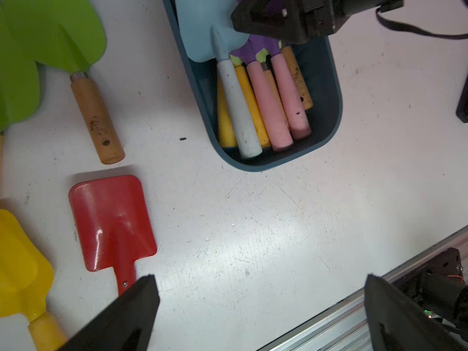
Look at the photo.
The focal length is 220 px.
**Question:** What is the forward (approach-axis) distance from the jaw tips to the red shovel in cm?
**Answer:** about 12.0 centimeters

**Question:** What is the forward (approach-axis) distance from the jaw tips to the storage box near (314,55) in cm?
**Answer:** about 24.2 centimeters

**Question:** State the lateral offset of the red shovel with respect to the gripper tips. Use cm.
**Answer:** left 15.4 centimeters

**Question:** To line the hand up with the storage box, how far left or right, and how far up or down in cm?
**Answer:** right 6.9 centimeters, up 7.6 centimeters

